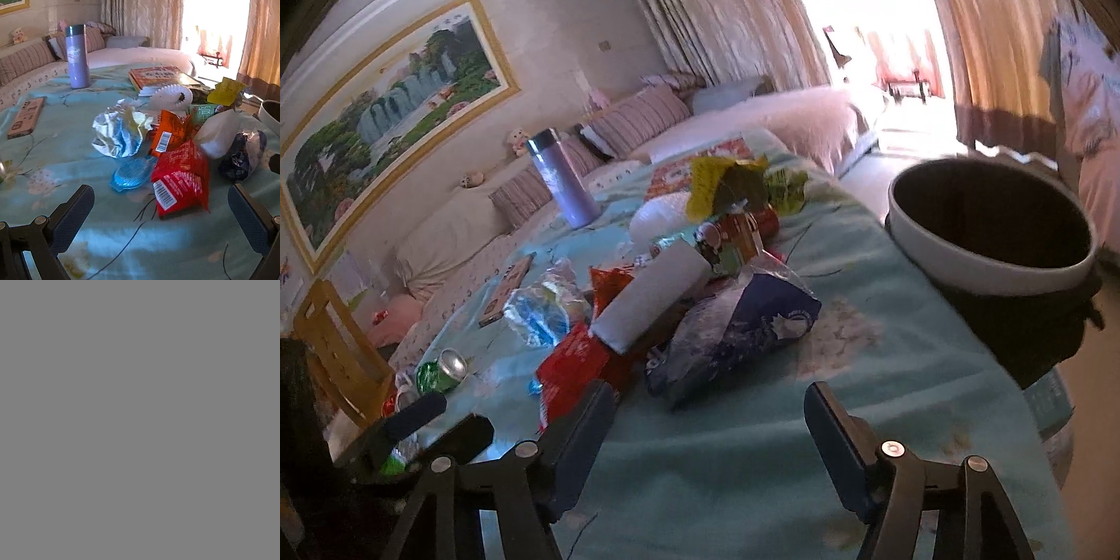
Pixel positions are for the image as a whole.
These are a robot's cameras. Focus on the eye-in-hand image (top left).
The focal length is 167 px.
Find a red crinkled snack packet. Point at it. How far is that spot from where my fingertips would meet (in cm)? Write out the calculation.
Where the fingertips would meet: pixel (159, 181), depth ~ 13.1 cm
Red crinkled snack packet: pixel (181, 177), depth ~ 16.7 cm
Forward = object depth - fingertip depth = 16.7 - 13.1 = 3.6 cm
Right of the fingertips ~ 2.2 cm
Down from the fingertips ~ 0.5 cm
Total distance = sqrt(forward**2 + right**2 + down**2) = sqrt(3.6**2 + 2.2**2 + 0.5**2) = 4.2 cm
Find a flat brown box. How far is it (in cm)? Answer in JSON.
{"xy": [27, 119], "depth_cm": 28.9}
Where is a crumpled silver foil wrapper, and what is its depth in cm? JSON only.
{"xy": [119, 134], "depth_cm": 19.6}
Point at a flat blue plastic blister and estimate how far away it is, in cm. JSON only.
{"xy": [131, 175], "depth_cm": 18.9}
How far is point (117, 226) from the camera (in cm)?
14.6
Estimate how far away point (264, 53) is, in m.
1.440
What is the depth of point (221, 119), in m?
0.220
